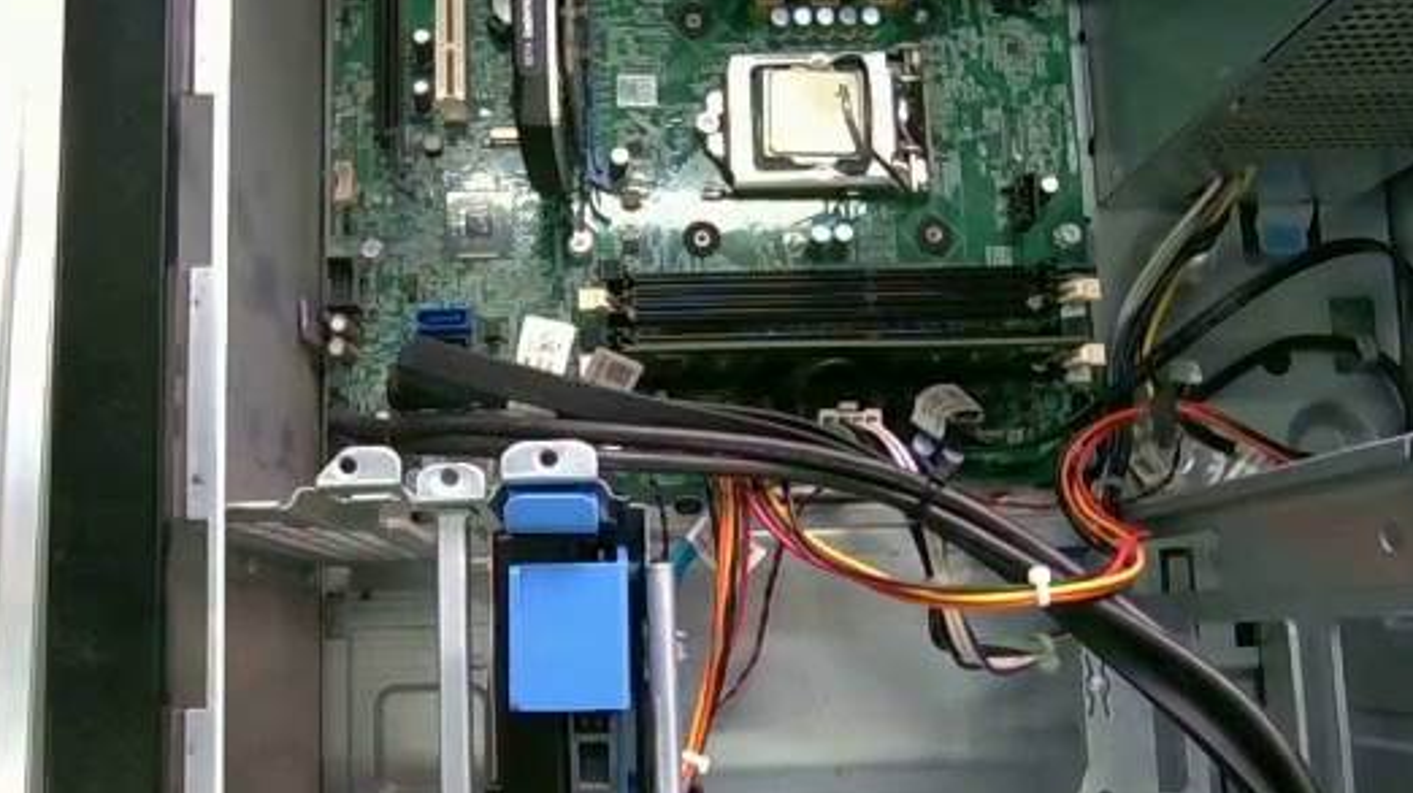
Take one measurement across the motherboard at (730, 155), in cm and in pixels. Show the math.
Real span ~ 24.5 cm
Edges: (328, 155), (1081, 155)
Span in the image = 1081 - 328 = 753 px
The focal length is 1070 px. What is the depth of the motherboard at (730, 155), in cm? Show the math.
Depth = focal length * real span / span in the image = 1070 * 24.5 / 753 = 34.8 cm
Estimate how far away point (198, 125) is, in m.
0.19
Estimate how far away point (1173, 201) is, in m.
0.35
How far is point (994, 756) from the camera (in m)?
0.34
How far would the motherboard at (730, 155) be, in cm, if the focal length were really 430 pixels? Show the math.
Depth = focal length * real span / span in the image = 430 * 24.5 / 753 = 14.0 cm
